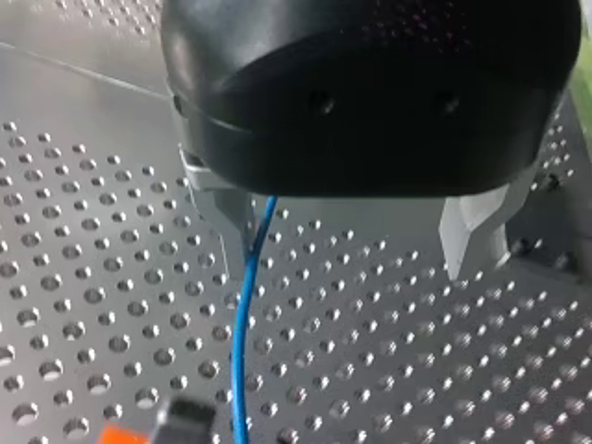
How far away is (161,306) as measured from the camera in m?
0.263

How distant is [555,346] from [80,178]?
27.4 cm

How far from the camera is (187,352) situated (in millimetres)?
250

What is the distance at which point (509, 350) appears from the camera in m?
0.294

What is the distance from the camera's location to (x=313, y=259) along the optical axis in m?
0.306

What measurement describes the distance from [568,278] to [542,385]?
8.8 cm

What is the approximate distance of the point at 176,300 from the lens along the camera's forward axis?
0.267 m

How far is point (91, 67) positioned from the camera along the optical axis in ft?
1.238

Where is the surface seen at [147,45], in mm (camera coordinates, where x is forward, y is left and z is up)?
(412, 107, 127)

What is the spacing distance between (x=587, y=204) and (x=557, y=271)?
0.299 feet

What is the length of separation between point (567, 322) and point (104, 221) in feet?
0.857

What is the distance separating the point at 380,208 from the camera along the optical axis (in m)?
0.350

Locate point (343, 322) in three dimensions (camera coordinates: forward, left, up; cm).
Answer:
(28.1, -2.4, -5.1)

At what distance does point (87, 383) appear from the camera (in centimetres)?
23.1

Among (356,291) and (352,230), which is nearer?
(356,291)

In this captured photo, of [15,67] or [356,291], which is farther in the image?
[15,67]
